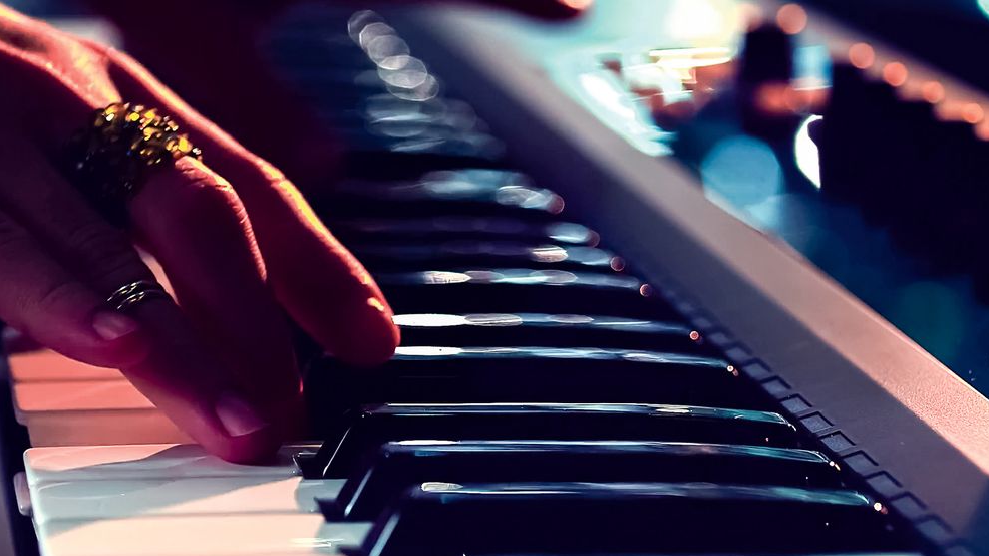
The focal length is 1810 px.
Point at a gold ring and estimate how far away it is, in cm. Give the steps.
Pixel: (123, 154)
Edge pixels: (76, 181), (176, 123)
Size in pixels = √((176 - 76)² + (181 - 123)²) = 116 px
True size ≈ 2.1 cm
Distance from the camera = focal length × true size / size in pixels = 1810 × 2.1 / 116 = 32.8 cm
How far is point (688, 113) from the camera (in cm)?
44.3
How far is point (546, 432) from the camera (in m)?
0.301
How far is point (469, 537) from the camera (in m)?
0.271
